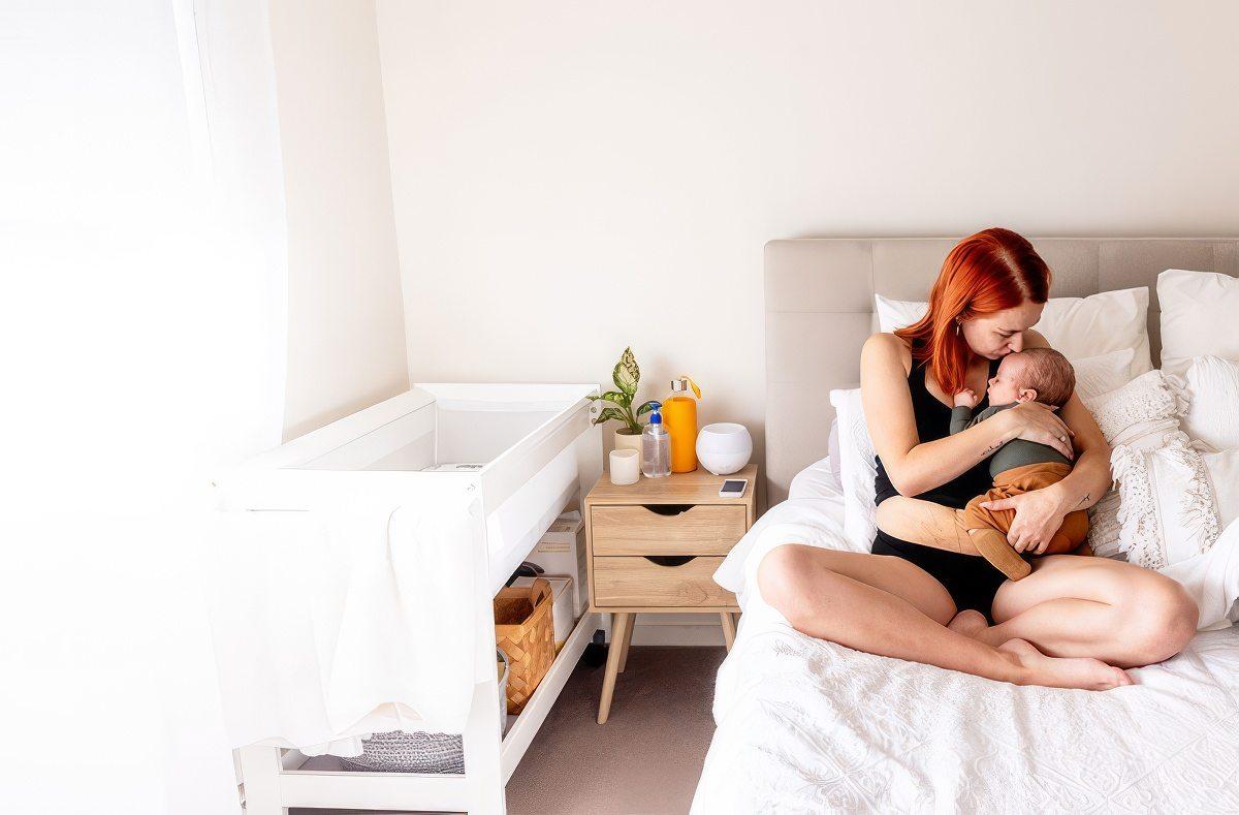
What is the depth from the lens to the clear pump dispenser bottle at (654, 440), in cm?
255.7
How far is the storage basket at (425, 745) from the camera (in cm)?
190.6
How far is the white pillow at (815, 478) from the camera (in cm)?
239.6
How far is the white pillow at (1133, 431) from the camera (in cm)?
186.5
